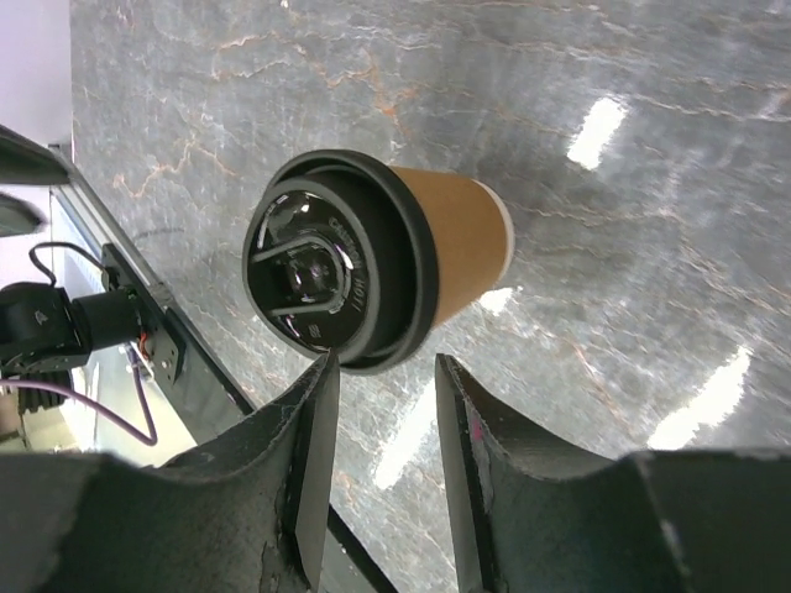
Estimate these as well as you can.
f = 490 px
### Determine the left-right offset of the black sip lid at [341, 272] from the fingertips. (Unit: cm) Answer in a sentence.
To be in line with the black sip lid at [341, 272], the fingertips should slide 1.6 cm left.

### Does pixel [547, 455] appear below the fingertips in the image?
Yes.

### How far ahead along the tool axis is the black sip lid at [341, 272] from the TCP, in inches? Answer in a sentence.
The remaining forward travel before the fingers are even with the black sip lid at [341, 272] is 1.4 in.

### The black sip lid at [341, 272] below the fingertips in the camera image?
No.

